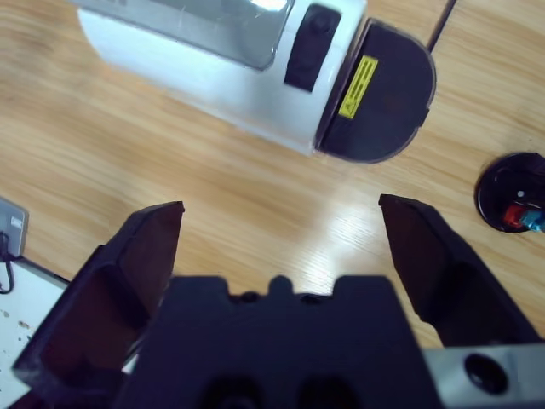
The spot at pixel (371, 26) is 17.0cm above the work surface.
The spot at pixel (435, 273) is 30.9cm above the work surface.
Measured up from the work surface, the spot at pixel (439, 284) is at 31.1cm.
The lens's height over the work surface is 39.0cm.
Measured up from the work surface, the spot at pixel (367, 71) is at 16.8cm.
